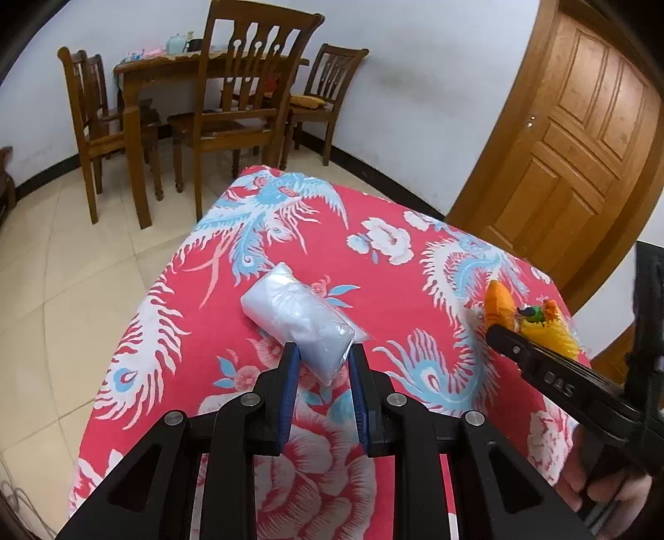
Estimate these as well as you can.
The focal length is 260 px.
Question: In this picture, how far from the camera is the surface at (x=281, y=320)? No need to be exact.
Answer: 13 cm

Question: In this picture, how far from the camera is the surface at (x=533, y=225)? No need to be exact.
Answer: 113 cm

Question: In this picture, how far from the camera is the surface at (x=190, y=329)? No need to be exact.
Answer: 15 cm

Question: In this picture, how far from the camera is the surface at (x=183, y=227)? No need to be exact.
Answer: 99 cm

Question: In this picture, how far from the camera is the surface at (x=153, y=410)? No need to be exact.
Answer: 11 cm

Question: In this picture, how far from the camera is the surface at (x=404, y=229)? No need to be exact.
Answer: 29 cm

